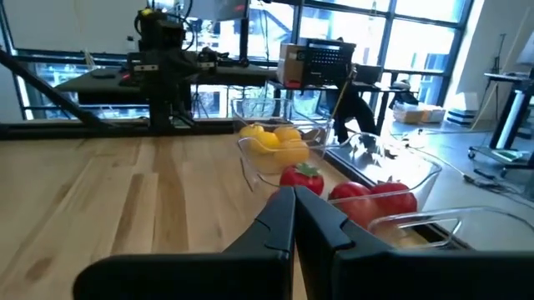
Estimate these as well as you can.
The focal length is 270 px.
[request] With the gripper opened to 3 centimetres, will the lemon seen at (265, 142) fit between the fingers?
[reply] No.
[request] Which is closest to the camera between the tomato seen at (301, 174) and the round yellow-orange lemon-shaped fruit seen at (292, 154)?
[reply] The tomato.
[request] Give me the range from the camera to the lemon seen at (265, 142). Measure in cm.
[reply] Approximately 58.3 centimetres.
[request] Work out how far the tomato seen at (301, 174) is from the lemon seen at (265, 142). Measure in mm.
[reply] Approximately 193 millimetres.
